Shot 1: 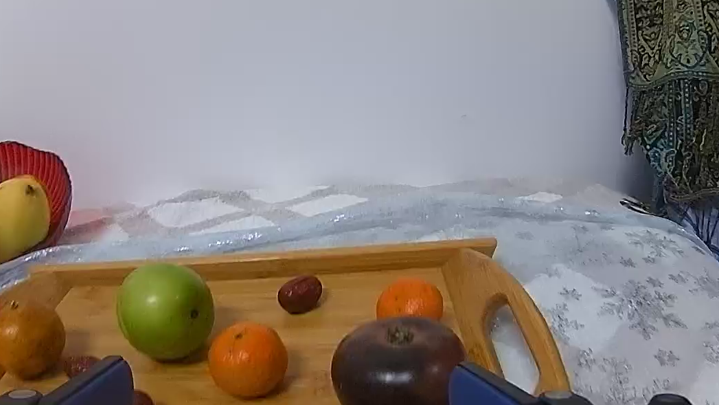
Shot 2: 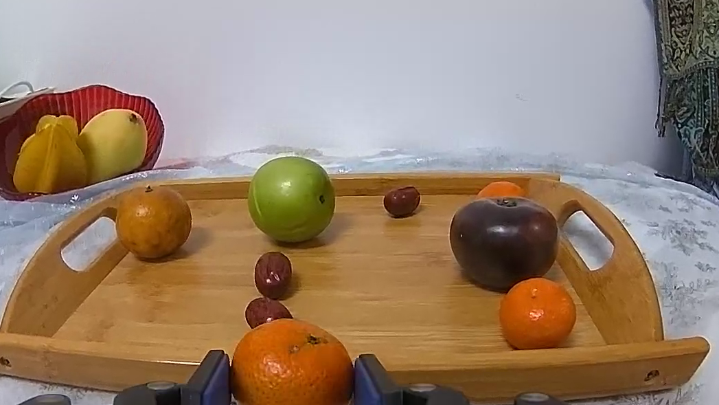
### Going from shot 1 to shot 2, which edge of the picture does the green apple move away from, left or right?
left

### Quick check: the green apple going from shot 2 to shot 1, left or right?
left

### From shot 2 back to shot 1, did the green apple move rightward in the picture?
no

